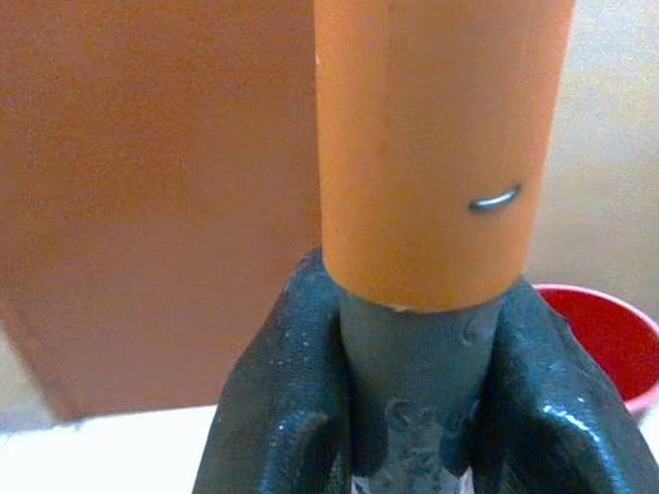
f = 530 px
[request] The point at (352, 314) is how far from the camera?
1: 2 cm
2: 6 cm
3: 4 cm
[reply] 2
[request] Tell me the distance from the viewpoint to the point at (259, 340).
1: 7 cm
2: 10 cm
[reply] 1
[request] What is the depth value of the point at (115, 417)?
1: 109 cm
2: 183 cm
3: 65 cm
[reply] 1
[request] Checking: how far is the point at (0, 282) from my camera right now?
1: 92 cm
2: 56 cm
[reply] 1
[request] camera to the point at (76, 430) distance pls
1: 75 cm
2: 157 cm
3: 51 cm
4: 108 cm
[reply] 4
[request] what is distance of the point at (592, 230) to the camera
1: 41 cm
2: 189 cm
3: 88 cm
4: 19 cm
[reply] 3
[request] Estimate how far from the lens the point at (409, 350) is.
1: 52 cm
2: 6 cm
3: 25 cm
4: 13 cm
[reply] 2
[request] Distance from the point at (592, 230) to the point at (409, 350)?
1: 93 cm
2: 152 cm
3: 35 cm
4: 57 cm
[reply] 1
